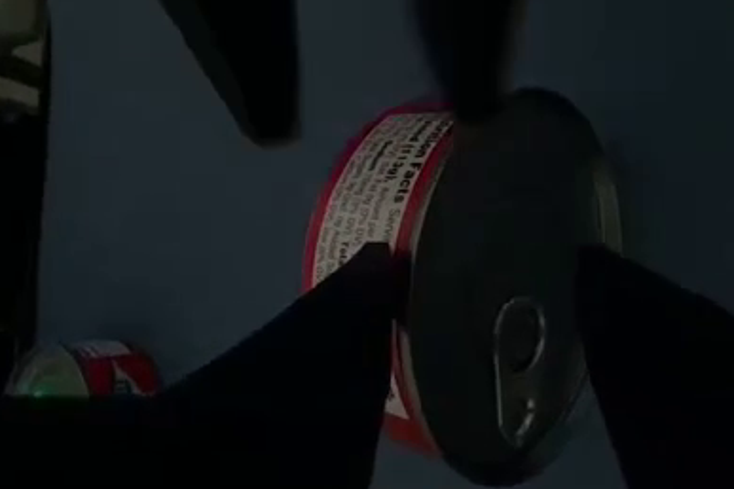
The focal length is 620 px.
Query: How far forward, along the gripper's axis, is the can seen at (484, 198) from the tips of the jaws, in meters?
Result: 0.014 m
